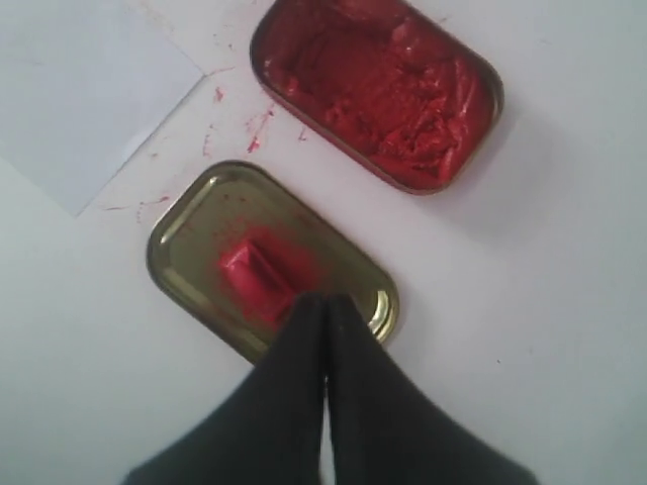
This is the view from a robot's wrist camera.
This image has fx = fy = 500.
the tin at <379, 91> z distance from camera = 28.2 centimeters.
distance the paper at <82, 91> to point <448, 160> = 20.3 centimeters.
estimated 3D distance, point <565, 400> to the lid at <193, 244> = 23.0 centimeters.
